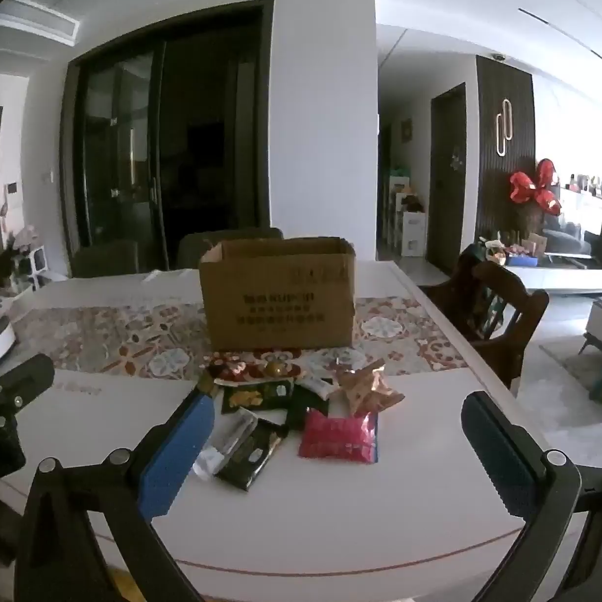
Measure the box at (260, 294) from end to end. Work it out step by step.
Actual span ≈ 22.8 cm
Endpoints: (202, 296), (354, 291)
Span in pixels = √((354 − 202)² + (296 − 291)²) = 152 px
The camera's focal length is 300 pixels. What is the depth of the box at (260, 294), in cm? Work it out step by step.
Depth = focal length × actual span ÷ span in pixels = 300 × 22.8 ÷ 152 = 45.0 cm
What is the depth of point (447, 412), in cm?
33.9
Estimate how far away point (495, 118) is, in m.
2.09
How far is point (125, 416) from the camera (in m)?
0.30
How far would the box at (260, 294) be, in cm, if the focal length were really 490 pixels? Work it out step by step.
Depth = focal length × actual span ÷ span in pixels = 490 × 22.8 ÷ 152 = 73.5 cm
